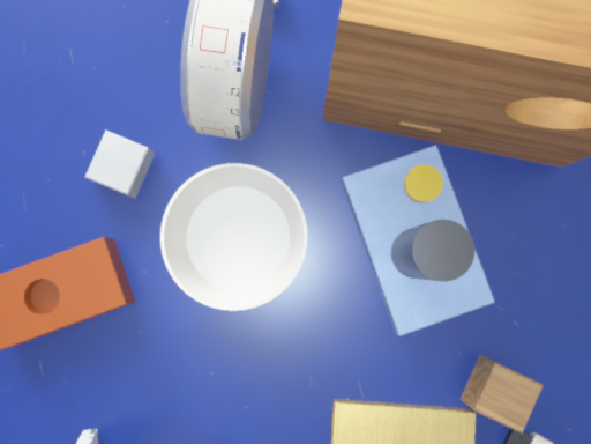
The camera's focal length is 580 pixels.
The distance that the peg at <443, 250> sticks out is 63 millimetres.
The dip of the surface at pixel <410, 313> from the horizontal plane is 0 degrees.
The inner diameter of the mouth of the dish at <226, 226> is 78 millimetres.
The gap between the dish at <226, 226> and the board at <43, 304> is 31 millimetres.
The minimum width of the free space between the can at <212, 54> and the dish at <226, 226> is 13 millimetres.
